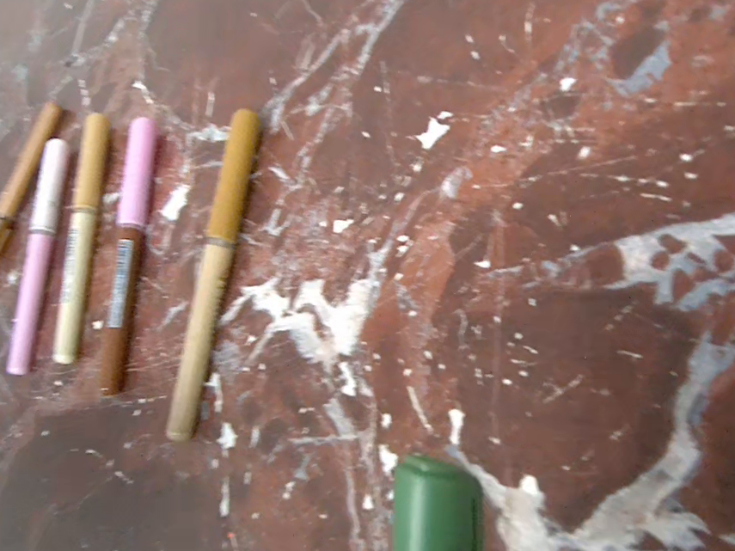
- Between the green pen cap located at (433, 513) and the surface at (118, 549), what's closest to the camera?
- The green pen cap located at (433, 513).
- Between the surface at (650, 344) and the surface at (439, 154), what's closest to the camera?
- The surface at (650, 344).
- Between the surface at (526, 361) and the surface at (64, 210), what's closest to the camera?
- The surface at (526, 361).
- Looking at this photo, what's the depth of the surface at (474, 348)? A rough figure will do.
- About 184 mm.
- If you stretched a string from the surface at (439, 154) straight to the green pen cap located at (433, 513), how long would it be? A rough figure will do.
- About 146 mm.
- What depth would a depth sensor at the camera report for the surface at (616, 213)? A rough figure will do.
- About 165 mm.
- Judging from the image, how far is the surface at (474, 348) from the surface at (64, 210)? A rough figure will do.
- About 311 mm.
- What's the distance between the surface at (650, 344) and the surface at (616, 213)? A rough figure will do.
- About 37 mm.
